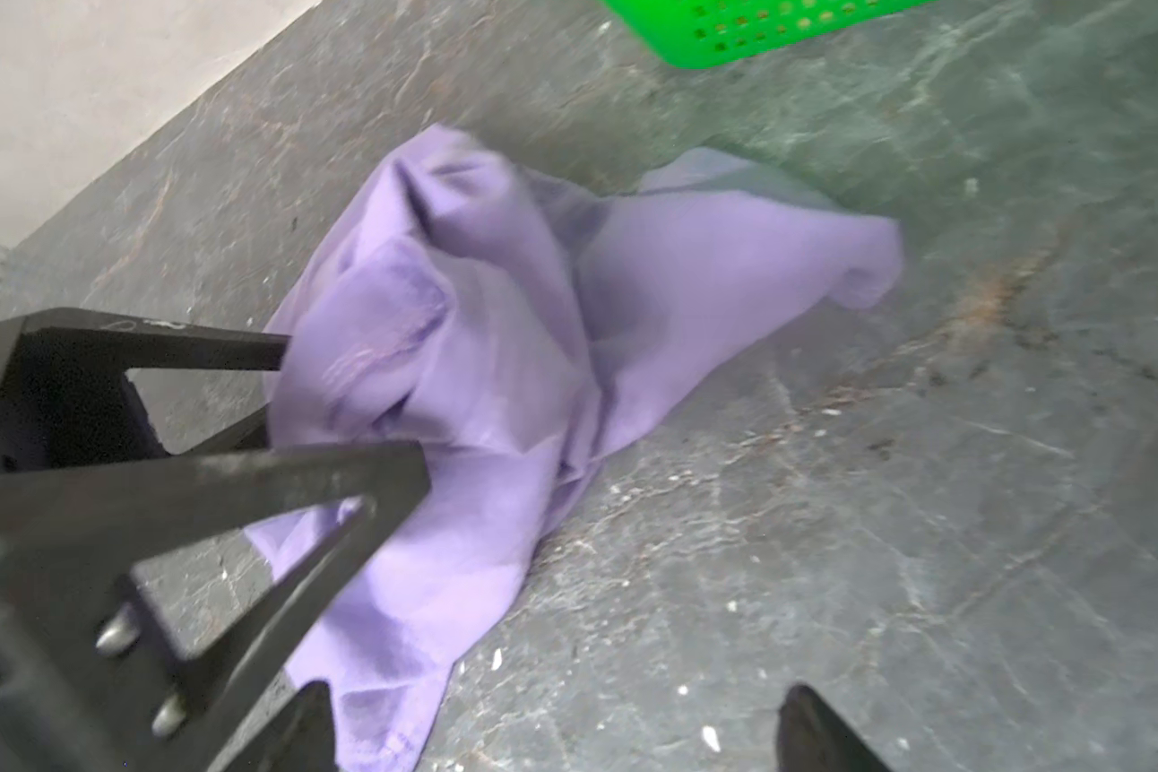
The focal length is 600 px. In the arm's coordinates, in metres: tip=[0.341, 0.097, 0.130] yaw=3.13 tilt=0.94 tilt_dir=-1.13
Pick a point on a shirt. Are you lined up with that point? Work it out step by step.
Shirt: pixel (525, 349)
Spot straight below the gripper: (743, 651)
Offset right in the image: about -0.029 m
Offset up in the image: about 0.075 m
Image right, in the arm's axes = (cos(yaw), sin(yaw)) = (cos(3.13), sin(3.13)) = (-1.000, 0.012)
Image up, in the arm's axes = (-sin(yaw), cos(yaw)) = (-0.012, -1.000)
Move = offset right * image right + offset up * image up = -0.029 * (-1.000, 0.012) + 0.075 * (-0.012, -1.000) = (0.028, -0.075) m
New position = tip + move = (0.341, 0.097) + (0.028, -0.075) = (0.369, 0.022) m
Length of the move = sqrt(0.028^2 + (-0.075)^2) = 0.080 m
Lined up (within 0.02 m)? 0.080 >= 0.02, so no
